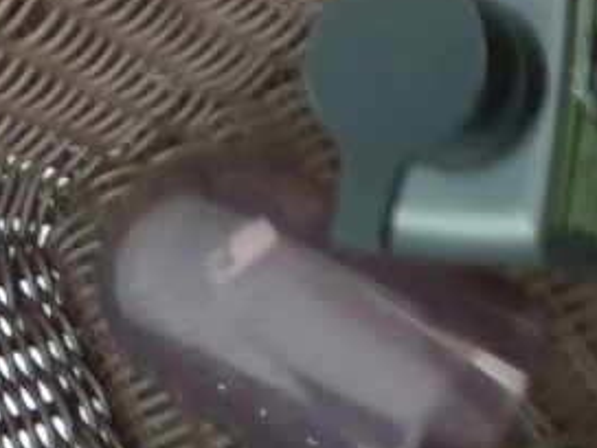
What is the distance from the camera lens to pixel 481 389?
0.295 m

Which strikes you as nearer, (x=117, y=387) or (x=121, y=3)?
(x=121, y=3)

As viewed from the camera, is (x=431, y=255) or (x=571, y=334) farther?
(x=571, y=334)

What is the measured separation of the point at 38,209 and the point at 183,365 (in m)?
0.095

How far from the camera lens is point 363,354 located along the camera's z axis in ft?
0.958

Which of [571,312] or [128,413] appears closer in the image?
[571,312]

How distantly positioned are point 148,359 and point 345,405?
5.4cm

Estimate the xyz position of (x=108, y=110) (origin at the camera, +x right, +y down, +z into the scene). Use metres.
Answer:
(-0.050, -0.030, 0.357)

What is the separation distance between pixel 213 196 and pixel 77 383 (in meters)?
0.096

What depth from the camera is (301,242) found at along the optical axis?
30.0cm

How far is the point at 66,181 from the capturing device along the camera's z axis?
38.4cm

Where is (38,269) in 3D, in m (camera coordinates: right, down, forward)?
(-0.074, 0.013, 0.389)

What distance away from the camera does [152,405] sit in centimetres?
37.4

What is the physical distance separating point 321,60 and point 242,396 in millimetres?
119

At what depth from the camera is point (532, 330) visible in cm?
30.5

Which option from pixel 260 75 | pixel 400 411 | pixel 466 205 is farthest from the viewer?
pixel 260 75

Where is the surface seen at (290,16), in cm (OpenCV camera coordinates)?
(-0.2, -5.2, 33.7)

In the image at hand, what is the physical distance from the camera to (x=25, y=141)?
14.23 inches

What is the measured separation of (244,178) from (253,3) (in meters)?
0.046

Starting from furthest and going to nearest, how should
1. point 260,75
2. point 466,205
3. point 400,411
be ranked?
1. point 260,75
2. point 400,411
3. point 466,205

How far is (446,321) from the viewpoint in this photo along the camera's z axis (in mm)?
293

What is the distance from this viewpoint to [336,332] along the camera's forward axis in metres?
0.294
